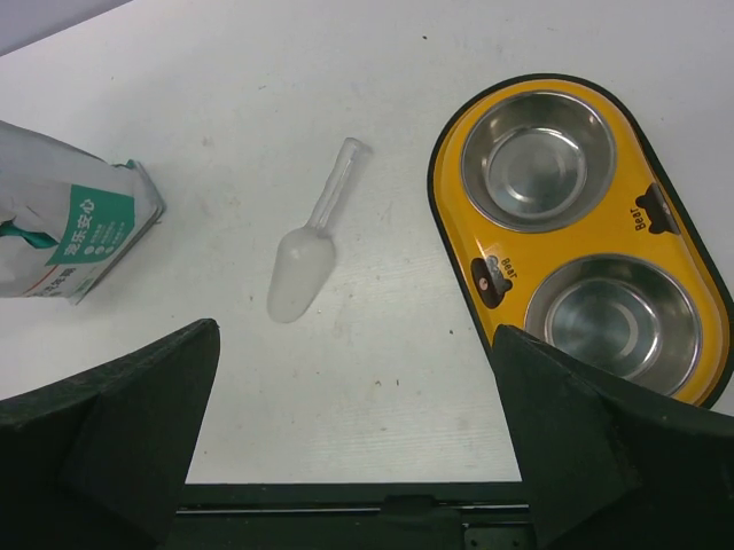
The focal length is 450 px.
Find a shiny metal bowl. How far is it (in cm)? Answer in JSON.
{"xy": [539, 159], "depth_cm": 45.7}
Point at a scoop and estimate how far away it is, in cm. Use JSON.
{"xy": [306, 252], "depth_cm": 54.1}
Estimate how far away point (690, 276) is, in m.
0.373
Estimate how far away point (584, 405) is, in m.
0.088
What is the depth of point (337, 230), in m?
0.531
